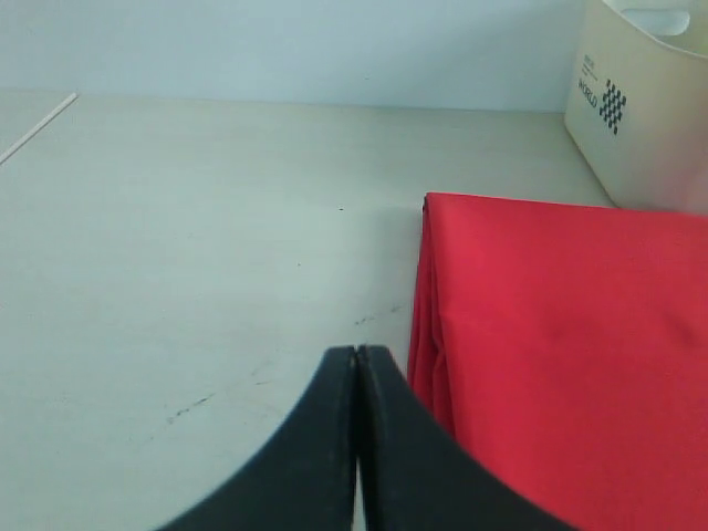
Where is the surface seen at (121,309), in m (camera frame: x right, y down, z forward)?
(-0.158, 0.046, 0.375)

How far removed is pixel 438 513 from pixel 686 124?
16.21 inches

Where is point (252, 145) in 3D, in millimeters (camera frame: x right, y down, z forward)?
(-101, -98, 556)

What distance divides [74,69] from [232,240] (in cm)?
34.8

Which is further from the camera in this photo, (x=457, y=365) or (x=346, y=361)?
(x=457, y=365)

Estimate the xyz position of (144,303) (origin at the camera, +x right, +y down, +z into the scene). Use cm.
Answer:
(-14.4, 4.3, 37.9)

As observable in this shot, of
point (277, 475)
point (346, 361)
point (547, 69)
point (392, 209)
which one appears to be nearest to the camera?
point (277, 475)

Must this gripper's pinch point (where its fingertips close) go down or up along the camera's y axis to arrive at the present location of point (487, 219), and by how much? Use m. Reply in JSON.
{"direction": "up", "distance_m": 0.048}

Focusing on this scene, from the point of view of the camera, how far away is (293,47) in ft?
1.92

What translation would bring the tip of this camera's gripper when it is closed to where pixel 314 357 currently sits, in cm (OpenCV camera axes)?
(-2.5, 4.2, 22.5)

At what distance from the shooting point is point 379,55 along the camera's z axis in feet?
1.93

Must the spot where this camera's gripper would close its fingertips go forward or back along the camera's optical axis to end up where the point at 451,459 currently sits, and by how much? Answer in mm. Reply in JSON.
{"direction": "back", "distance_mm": 44}

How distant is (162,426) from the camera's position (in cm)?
30.6

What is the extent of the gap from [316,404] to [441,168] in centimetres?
45.7

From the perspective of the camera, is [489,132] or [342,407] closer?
[342,407]

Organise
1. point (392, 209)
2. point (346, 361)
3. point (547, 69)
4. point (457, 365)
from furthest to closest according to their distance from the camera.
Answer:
point (547, 69) > point (392, 209) > point (457, 365) > point (346, 361)

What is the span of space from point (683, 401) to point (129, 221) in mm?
406

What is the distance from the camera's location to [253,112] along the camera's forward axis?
614 mm

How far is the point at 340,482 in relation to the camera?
0.226 ft

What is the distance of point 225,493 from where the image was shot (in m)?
0.07

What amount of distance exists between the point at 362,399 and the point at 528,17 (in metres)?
0.55

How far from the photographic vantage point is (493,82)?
599 millimetres

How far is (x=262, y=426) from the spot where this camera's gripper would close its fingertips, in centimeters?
20.7

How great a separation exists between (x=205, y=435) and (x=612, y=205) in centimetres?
38.3

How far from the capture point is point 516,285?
358mm

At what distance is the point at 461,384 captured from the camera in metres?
0.30

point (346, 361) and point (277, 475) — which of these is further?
point (346, 361)
